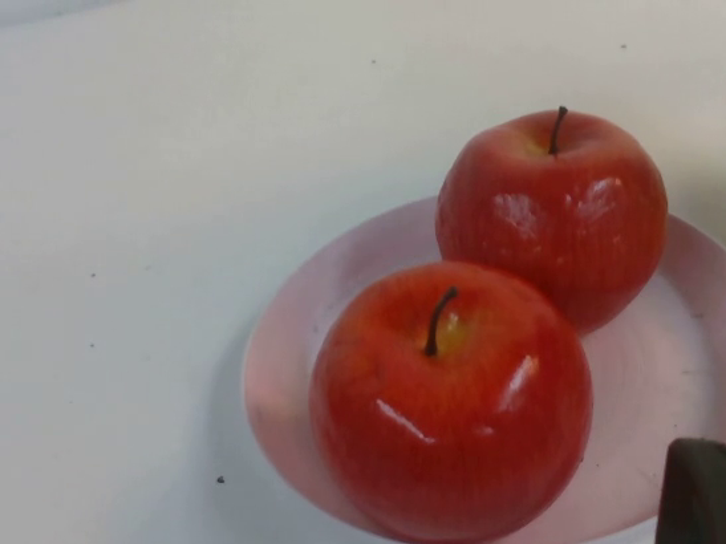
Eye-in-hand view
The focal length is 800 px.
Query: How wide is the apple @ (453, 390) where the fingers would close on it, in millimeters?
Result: Approx. 80 millimeters.
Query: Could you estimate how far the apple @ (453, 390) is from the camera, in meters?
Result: Approx. 0.208 meters.
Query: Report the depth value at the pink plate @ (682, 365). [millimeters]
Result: Approx. 289 millimeters.
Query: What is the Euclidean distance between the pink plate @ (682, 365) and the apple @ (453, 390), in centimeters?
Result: Approx. 11.8 centimeters.
